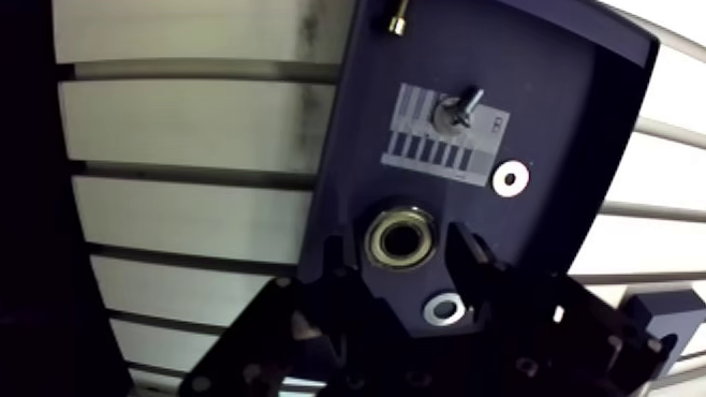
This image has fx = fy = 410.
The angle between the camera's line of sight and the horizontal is 63 deg.
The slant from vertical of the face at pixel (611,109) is 22 deg.
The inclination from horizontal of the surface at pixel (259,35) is 0 deg.
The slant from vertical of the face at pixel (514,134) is 90 deg.
